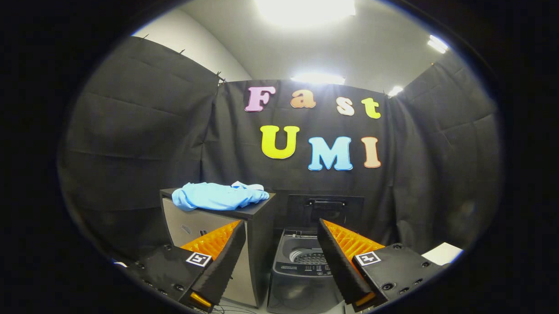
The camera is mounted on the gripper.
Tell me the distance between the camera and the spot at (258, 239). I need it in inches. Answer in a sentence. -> The depth is 15.7 inches.
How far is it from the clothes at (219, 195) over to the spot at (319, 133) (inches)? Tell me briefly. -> Somewhere around 41.1 inches.
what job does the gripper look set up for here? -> loading laundry into a washer
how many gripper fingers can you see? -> two
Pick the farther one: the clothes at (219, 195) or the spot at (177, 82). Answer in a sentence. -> The more distant is the spot at (177, 82).
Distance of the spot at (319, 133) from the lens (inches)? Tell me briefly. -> Estimated at 48.4 inches.
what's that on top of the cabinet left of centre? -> light blue cloth
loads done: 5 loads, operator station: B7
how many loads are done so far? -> 5 loads
